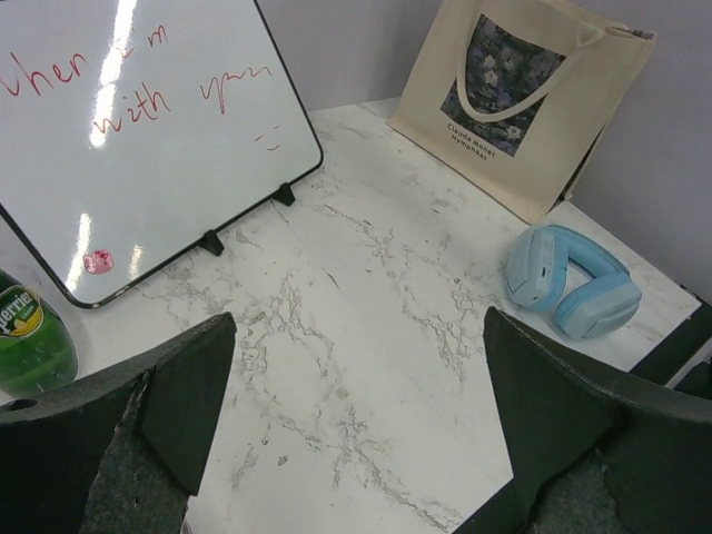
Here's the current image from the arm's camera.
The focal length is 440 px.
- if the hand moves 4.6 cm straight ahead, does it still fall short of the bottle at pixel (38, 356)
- yes
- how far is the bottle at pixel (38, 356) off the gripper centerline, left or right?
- left 274 mm
